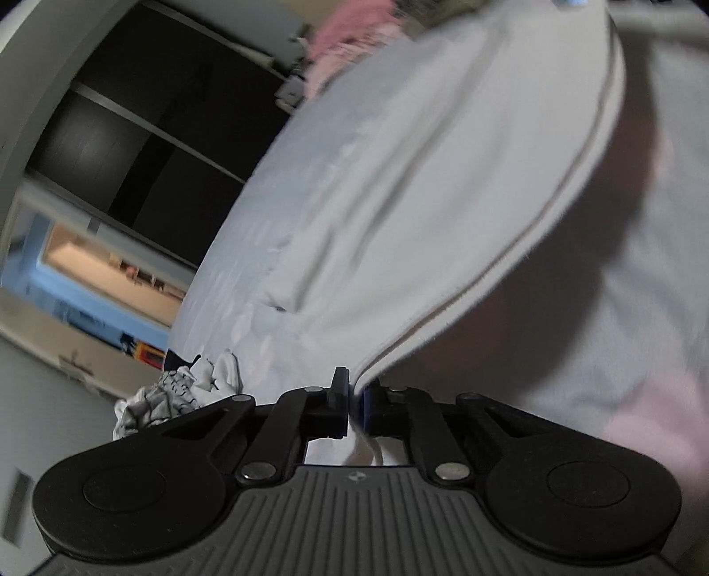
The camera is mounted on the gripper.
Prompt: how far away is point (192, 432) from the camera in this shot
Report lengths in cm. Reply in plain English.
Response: Its depth is about 8 cm.

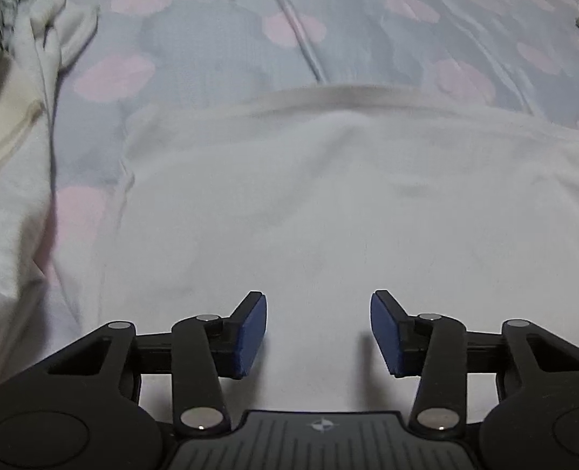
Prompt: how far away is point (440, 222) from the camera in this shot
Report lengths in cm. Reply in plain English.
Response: Its depth is about 25 cm.

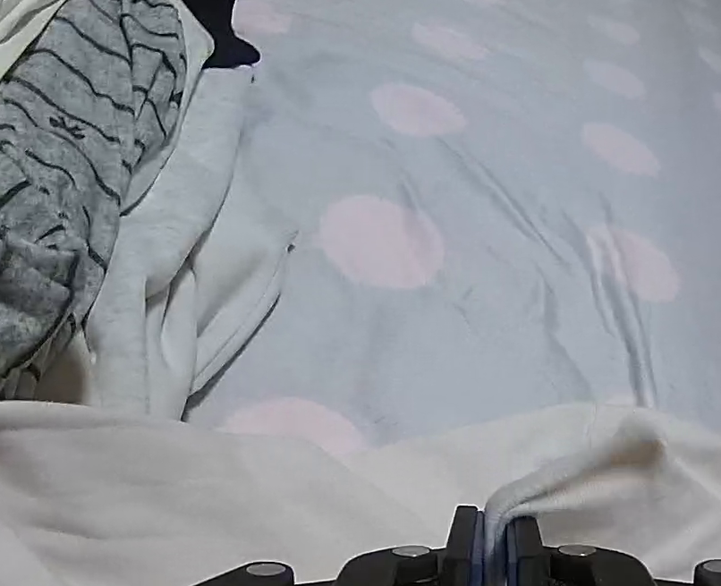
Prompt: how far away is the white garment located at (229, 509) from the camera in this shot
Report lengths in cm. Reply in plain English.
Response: Its depth is about 24 cm.

